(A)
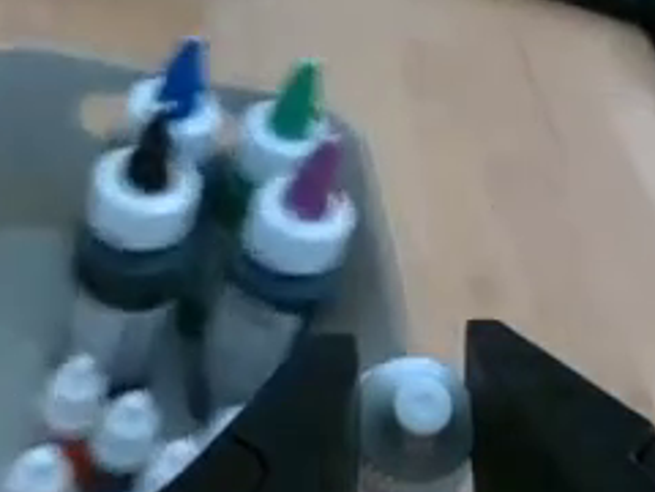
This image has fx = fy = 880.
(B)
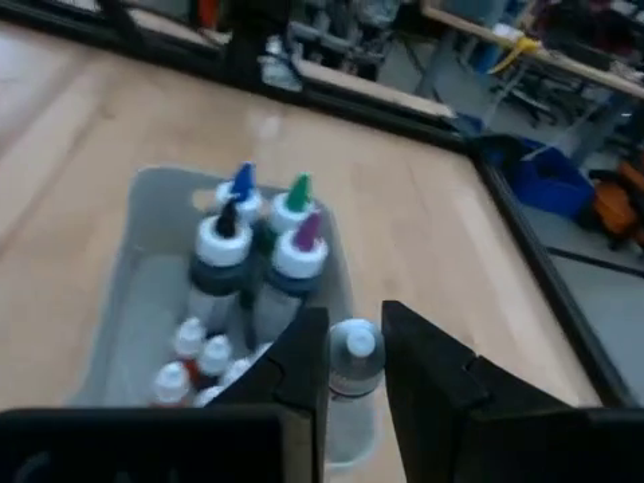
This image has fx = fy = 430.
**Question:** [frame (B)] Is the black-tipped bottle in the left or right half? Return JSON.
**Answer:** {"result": "left"}

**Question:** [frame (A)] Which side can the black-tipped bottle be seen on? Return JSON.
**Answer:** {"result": "left"}

